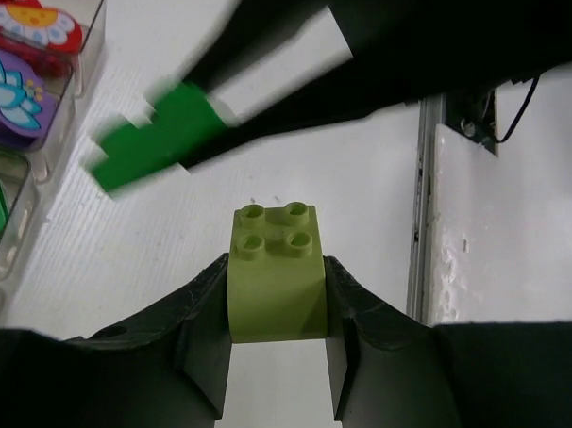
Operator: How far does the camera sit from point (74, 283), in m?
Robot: ~0.282 m.
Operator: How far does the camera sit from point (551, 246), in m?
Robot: ~0.585 m.
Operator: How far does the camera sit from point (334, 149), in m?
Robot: ~0.436 m.
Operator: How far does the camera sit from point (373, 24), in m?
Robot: ~0.120 m.
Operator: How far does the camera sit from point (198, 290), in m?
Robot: ~0.102 m.
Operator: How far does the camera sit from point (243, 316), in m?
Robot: ~0.116 m.
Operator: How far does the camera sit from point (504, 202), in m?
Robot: ~0.557 m.
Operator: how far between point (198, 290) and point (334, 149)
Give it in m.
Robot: ~0.358 m.
